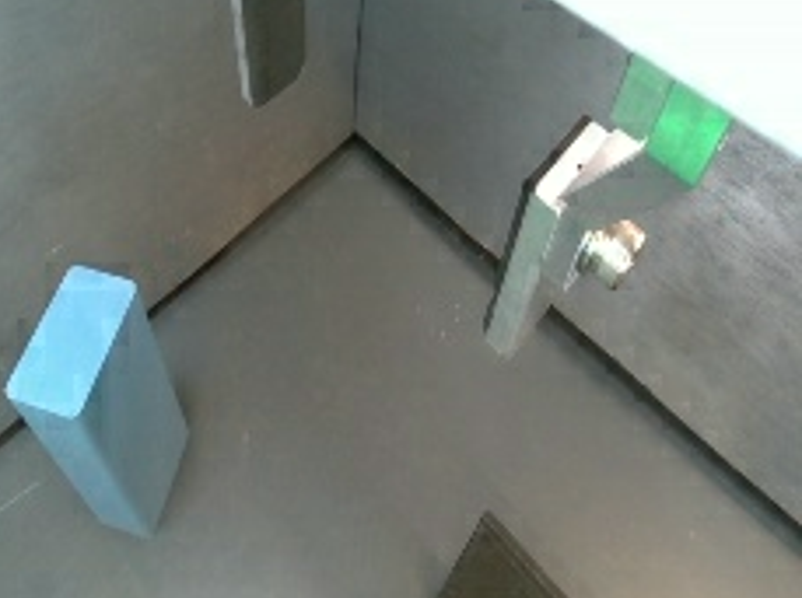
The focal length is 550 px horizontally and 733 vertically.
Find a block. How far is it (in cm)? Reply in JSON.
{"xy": [92, 386], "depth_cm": 20.7}
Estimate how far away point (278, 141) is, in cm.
37.8
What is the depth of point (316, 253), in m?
0.37
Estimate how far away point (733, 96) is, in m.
0.07
